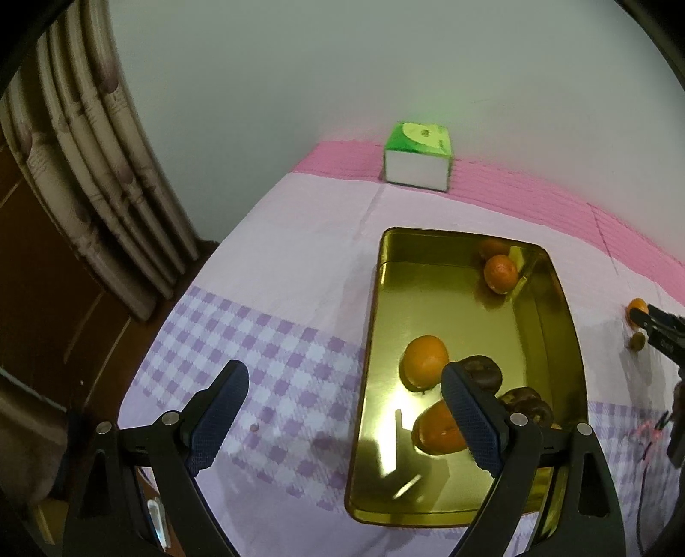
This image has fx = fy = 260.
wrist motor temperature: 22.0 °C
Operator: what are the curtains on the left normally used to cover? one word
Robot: Windows
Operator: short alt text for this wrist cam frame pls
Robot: Gripper above a gold tray of fruit
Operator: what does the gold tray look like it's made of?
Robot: It looks like shiny metal.
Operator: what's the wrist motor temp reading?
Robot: The wrist motor temperature reads 22.0 °C.
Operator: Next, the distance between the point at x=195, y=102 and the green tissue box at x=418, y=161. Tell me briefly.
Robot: Best guess: 583 mm.
